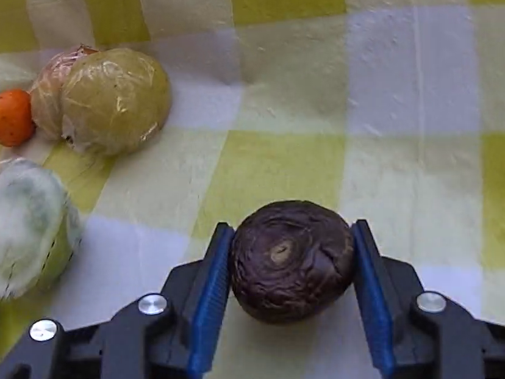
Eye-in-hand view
The physical width of the dark round fruit comes out to 0.036 m.
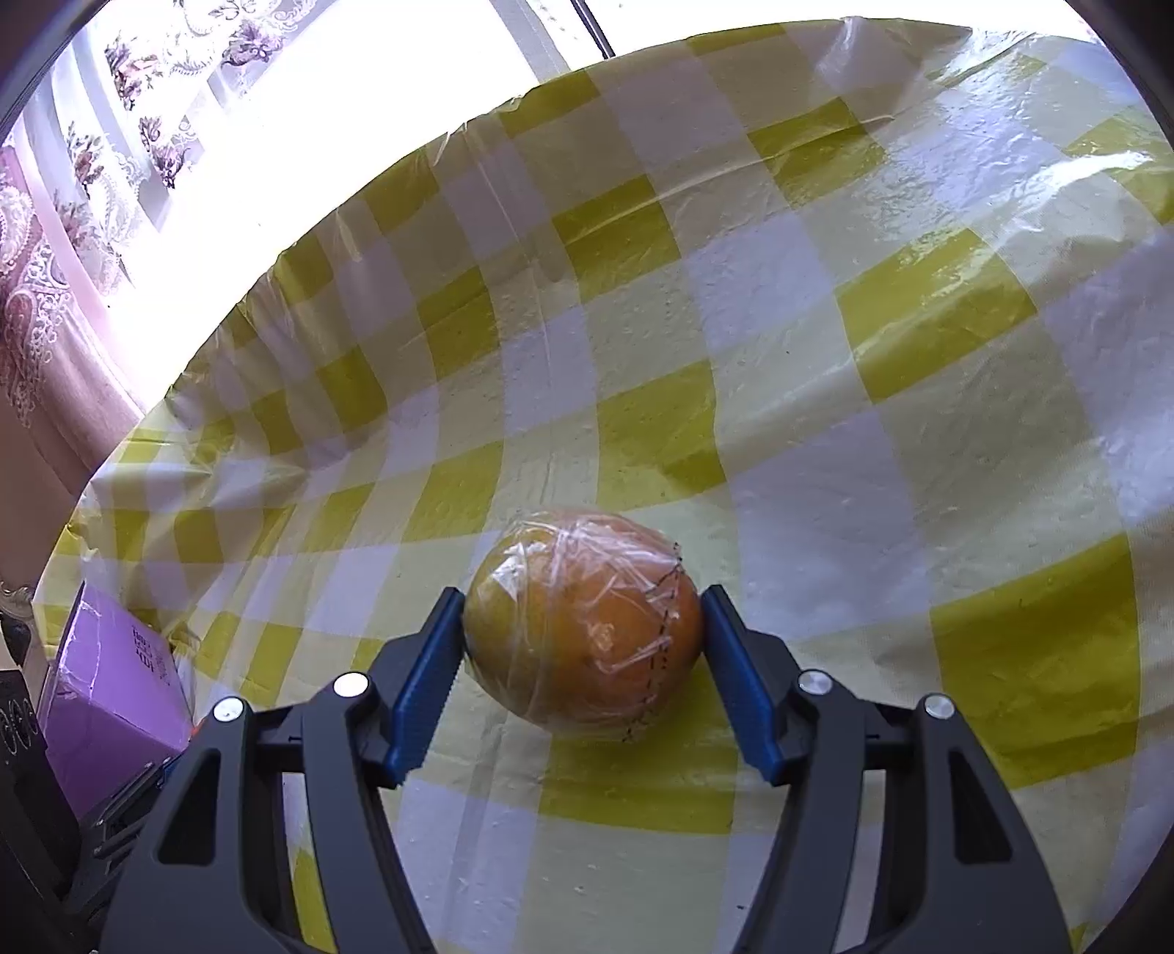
The physical width of the plastic-wrapped fruit comes out to 0.058 m.
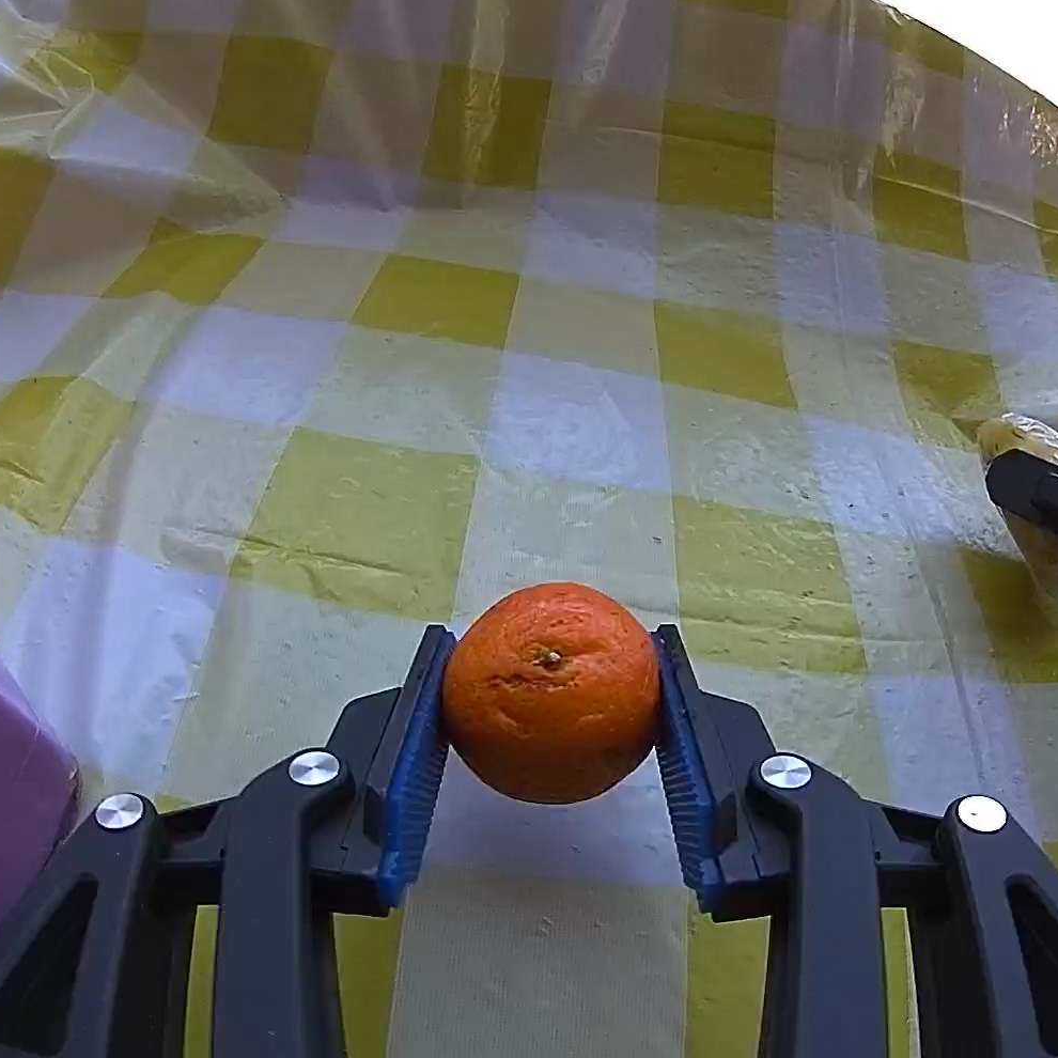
The physical width of the large orange comes out to 0.033 m.
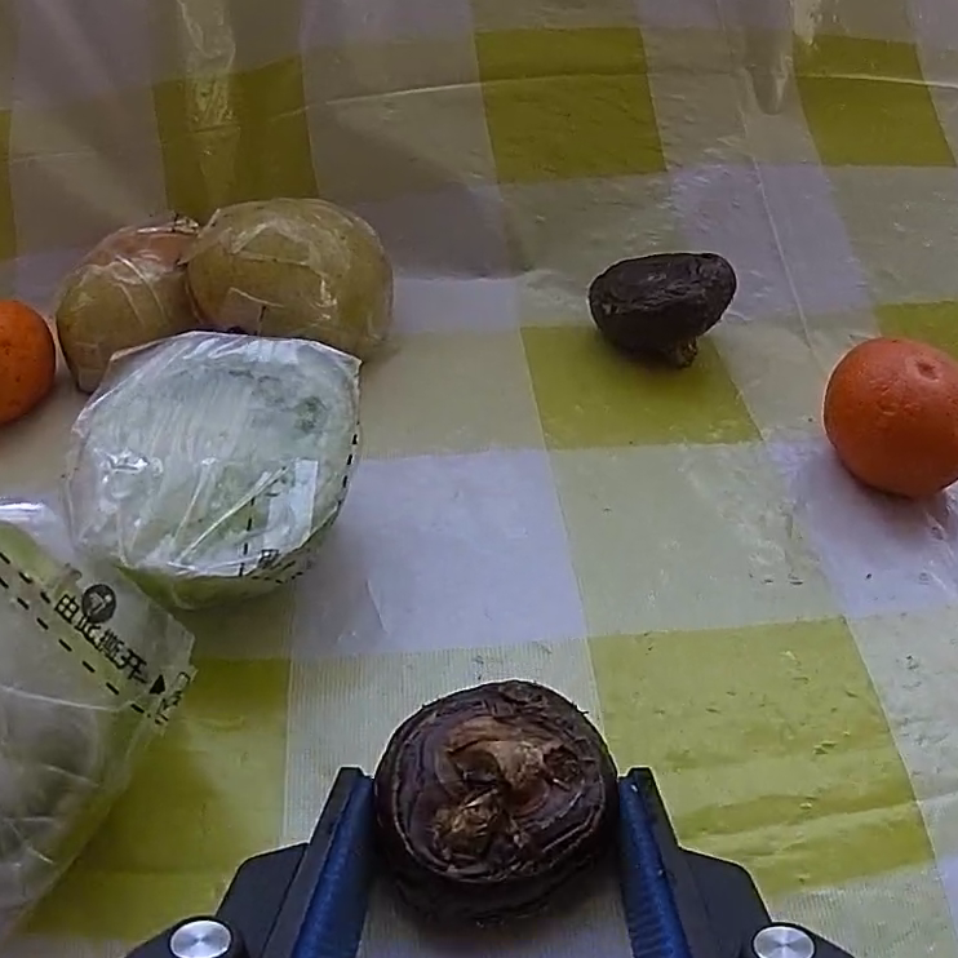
The physical width of the dark wrinkled fruit at (499, 781) comes out to 0.034 m.
